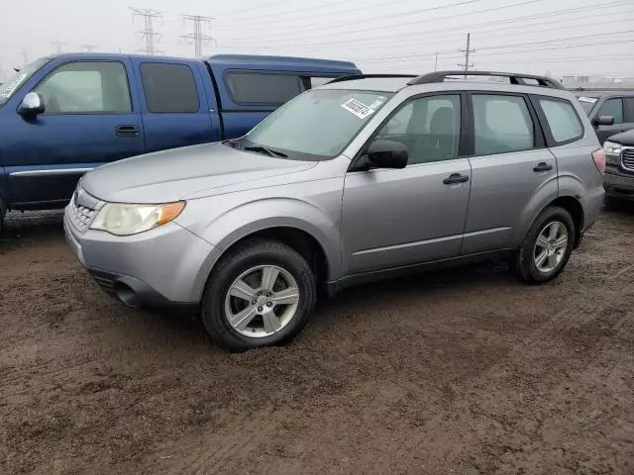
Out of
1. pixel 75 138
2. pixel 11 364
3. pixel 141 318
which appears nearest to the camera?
pixel 11 364

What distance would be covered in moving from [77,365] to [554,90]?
175 inches

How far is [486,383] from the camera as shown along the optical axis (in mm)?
3299

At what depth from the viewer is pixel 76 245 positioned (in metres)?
3.56

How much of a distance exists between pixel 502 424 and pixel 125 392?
1.98 meters

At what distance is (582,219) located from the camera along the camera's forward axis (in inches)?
203

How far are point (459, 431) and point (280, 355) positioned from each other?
3.86 ft

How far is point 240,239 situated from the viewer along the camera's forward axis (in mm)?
3410

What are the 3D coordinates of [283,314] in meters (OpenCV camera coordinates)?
(-0.21, 0.49, 3.67)

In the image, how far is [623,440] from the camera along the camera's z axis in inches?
110

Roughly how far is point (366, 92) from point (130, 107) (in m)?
2.93

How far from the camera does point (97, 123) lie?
583 centimetres

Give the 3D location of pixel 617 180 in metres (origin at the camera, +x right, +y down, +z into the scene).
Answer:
(4.20, -0.80, 8.02)

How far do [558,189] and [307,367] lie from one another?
277 cm

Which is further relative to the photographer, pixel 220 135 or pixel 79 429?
pixel 220 135

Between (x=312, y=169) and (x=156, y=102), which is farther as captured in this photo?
(x=156, y=102)

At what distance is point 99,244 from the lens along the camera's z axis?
3316 mm

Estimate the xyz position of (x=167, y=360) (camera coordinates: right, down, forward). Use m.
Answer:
(-0.90, 0.75, 3.47)

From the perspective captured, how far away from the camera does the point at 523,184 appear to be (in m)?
4.60

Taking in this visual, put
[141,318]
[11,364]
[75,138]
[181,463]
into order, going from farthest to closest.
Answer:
[75,138] > [141,318] > [11,364] > [181,463]

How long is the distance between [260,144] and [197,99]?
2.40m

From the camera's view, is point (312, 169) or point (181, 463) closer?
point (181, 463)

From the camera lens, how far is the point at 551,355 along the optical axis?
3.69 m
